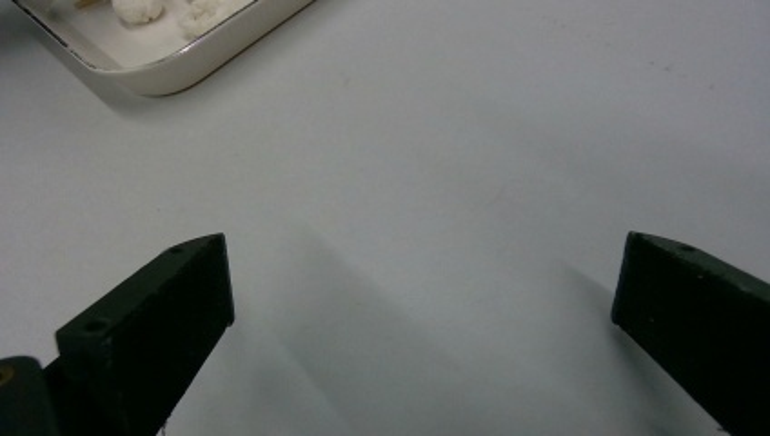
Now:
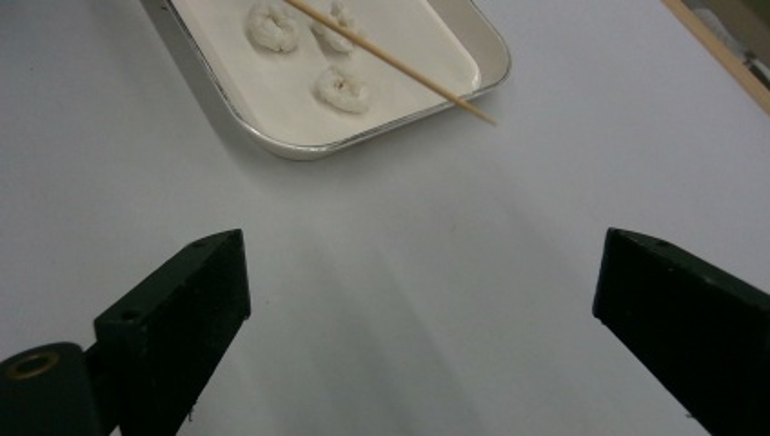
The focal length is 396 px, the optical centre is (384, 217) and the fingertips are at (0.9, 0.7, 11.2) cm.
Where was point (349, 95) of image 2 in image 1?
[208, 18]
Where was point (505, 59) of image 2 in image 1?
out of view
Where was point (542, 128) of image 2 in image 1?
out of view
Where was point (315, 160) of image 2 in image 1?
[193, 84]
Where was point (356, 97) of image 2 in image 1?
[214, 16]
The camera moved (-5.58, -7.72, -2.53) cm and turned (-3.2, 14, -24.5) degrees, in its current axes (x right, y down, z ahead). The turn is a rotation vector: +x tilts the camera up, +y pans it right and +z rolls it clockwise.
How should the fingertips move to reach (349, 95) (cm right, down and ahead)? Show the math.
Match in image 1: (208, 18)
Lens distortion: small
Corrected for the turn = (208, 18) rotated by (3.2, -14, 24.5) degrees = (197, -125)
Disparity in y = -125 − 95 = -220 px
Pixels from centre = -125 − 217 = -342 px
Depth = (focal length × move down − pixels from centre × move ahead) / disparity = (396 × (-7.72) − (-342) × (-2.53)) / (-220) = (-3057.12 − 865.26) / (-220) = -3922.38 / (-220) = 17.8 cm
Right of the camera = (x − centre x) × depth / focal length = (349 − 384) × 17.8 / 396 = -1.6 cm
Down from the camera = (y − centre y) × depth / focal length = (95 − 217) × 17.8 / 396 = -5.5 cm
Offset = (right, down, depth) − fingertips = (-1.6, -5.5, 17.8) − (0.9, 0.7, 11.2) = (-2.5, -6.2, 6.6) cm
Between the fingers? no
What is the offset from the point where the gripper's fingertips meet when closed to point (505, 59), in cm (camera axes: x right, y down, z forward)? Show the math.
Match in image 1: out of view, so can't triangulate
Estimated depth ≈ 20.7 cm
Right of the camera = (x − centre x) × depth / focal length = (505 − 384) × 20.7 / 396 = 6.3 cm
Down from the camera = (y − centre y) × depth / focal length = (59 − 217) × 20.7 / 396 = -8.3 cm
Offset = (right, down, depth) − fingertips = (6.3, -8.3, 20.7) − (0.9, 0.7, 11.2) = (5.4, -9.0, 9.5) cm
Between the fingers? no
